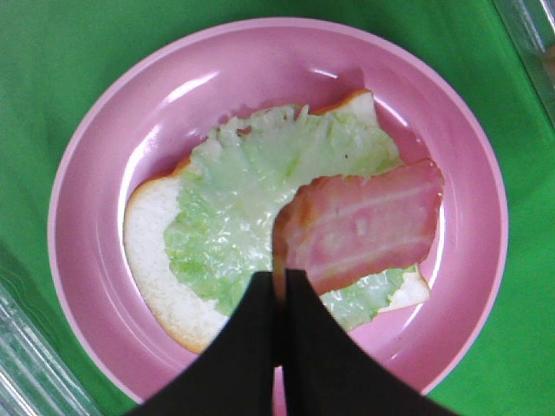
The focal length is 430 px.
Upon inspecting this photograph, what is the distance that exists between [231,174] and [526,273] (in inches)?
6.73

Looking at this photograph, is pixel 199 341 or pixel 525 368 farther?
pixel 525 368

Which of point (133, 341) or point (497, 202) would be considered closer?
point (497, 202)

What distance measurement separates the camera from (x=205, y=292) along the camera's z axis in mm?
206

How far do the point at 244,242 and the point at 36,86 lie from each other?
12.6 cm

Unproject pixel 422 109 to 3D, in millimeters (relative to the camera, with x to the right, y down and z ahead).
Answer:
(67, -36, 197)

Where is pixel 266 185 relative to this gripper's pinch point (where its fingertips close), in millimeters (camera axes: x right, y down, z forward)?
(-4, -33, 71)

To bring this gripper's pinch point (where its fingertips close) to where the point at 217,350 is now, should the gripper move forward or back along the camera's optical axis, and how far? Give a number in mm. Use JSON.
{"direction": "back", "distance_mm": 42}

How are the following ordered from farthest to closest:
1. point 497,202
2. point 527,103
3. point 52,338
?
point 52,338 → point 527,103 → point 497,202

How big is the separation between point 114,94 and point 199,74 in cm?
3.8

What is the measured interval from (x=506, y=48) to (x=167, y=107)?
0.542 feet

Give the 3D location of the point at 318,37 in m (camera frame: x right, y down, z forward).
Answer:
(0.018, -0.064, 0.181)

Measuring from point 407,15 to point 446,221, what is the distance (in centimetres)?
10.2

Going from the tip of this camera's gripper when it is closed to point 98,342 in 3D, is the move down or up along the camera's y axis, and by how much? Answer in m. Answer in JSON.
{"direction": "down", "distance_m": 0.043}

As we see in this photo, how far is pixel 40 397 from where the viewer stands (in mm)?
244

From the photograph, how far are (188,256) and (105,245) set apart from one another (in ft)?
0.149

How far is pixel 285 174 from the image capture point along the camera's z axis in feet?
0.624

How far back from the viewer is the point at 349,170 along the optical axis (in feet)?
0.621

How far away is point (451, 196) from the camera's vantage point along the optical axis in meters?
0.211

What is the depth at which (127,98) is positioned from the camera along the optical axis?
7.23 inches

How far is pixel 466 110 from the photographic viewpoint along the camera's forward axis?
184 millimetres

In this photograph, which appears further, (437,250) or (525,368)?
(525,368)

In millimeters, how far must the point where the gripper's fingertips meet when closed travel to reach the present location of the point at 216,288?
91

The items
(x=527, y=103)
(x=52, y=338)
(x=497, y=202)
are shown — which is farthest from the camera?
(x=52, y=338)

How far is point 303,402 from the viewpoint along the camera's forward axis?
6.3cm

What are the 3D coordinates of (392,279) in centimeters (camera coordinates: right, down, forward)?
(5.6, 4.3, 20.5)

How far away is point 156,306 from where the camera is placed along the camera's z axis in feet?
0.689
